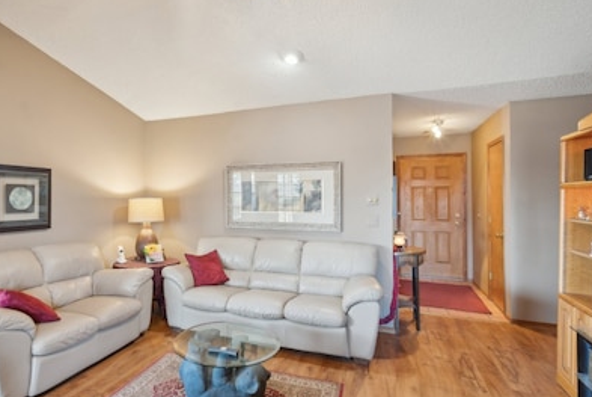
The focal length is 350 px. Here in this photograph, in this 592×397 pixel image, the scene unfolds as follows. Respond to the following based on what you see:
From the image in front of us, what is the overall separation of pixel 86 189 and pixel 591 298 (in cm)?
446

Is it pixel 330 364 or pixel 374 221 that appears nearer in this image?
pixel 330 364

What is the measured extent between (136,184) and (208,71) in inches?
73.3

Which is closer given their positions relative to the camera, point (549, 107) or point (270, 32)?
point (270, 32)

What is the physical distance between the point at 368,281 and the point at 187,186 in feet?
8.18

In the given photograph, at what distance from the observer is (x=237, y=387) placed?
2.10 m

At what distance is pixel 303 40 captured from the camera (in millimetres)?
2967

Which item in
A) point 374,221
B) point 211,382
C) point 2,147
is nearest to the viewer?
point 211,382

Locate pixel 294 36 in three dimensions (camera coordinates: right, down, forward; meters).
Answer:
(-0.05, -1.31, 2.93)

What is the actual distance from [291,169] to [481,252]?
3.18m

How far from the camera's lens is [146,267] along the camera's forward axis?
3580mm

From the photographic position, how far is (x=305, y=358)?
118 inches

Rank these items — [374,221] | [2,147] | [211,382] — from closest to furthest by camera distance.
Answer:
[211,382], [2,147], [374,221]

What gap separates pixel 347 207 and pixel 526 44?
1.95 m

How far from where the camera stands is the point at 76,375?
243 centimetres

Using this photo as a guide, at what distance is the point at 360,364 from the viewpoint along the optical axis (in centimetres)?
295

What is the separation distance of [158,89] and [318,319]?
2869 millimetres

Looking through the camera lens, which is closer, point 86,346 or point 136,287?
point 86,346

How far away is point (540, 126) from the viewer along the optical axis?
402 cm

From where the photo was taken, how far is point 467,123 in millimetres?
5199

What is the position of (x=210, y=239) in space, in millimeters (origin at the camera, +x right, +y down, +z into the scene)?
(-1028, 473, 3954)

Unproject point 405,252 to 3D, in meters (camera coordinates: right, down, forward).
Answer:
(1.06, 0.55, 3.73)

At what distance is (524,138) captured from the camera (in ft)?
13.3
